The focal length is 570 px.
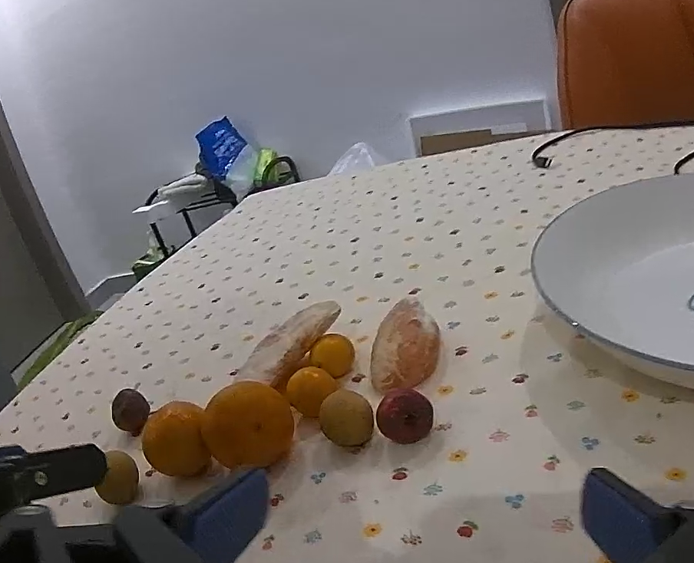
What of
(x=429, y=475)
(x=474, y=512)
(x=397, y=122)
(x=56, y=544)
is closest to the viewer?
(x=56, y=544)

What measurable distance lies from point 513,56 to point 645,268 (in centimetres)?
152.0

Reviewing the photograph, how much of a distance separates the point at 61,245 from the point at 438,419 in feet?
9.27

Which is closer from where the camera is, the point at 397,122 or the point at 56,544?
the point at 56,544

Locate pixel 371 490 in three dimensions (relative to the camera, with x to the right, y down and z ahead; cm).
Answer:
(0.9, 8.5, 22.4)

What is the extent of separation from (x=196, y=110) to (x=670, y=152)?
6.417 feet

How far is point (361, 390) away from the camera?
28.9 cm

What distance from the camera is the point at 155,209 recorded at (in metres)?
2.10

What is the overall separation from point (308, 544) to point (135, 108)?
2.35 meters

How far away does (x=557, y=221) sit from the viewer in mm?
305

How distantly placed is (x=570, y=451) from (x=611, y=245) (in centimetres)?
14.6

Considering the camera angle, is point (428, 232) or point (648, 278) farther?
point (428, 232)

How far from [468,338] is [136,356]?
0.839 feet

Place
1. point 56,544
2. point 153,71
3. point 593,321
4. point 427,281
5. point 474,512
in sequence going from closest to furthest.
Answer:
point 56,544 → point 474,512 → point 593,321 → point 427,281 → point 153,71

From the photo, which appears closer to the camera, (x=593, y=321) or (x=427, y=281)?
(x=593, y=321)

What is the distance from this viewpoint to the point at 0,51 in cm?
226.3

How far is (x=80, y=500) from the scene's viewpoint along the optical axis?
27.8 cm

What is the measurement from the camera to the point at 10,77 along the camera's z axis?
2327 millimetres

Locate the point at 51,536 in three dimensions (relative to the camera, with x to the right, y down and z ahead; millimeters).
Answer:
(-49, 39, 77)

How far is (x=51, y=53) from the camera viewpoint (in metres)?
2.24

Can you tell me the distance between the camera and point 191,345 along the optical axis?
40.1 cm

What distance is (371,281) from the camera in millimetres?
401

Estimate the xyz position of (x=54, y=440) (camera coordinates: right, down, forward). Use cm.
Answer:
(-20.2, 10.2, 34.4)
